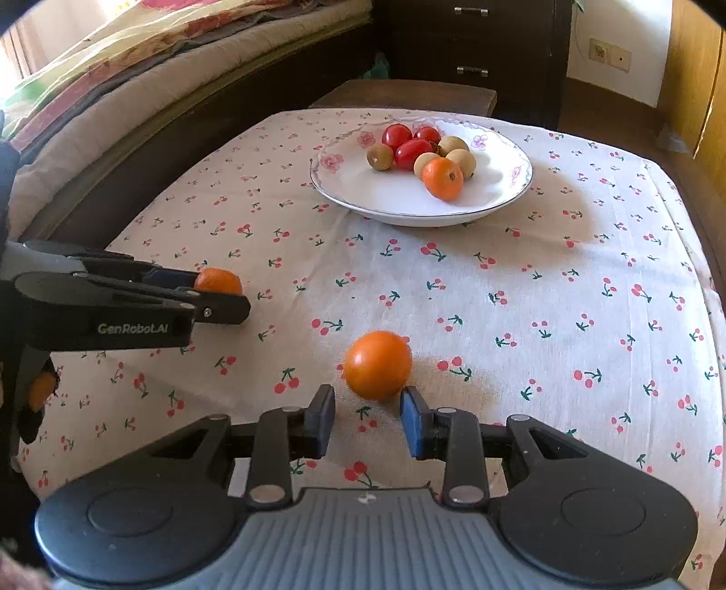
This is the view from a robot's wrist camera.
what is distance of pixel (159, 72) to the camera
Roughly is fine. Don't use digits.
Twenty-nine centimetres
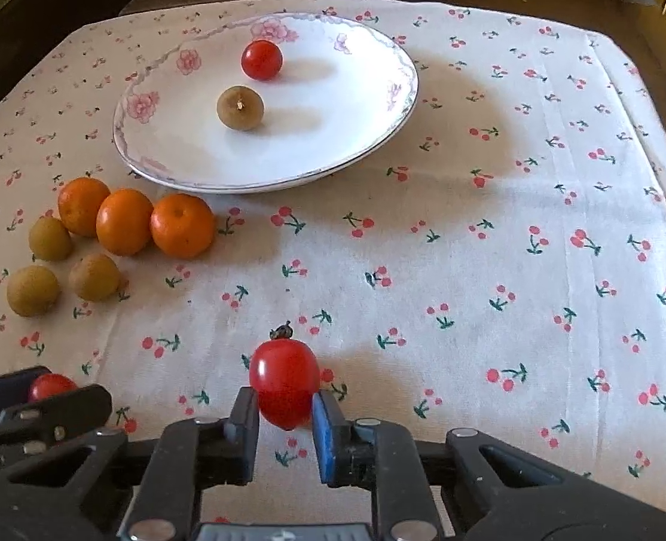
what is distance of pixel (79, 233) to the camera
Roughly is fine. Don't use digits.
Twenty-two centimetres
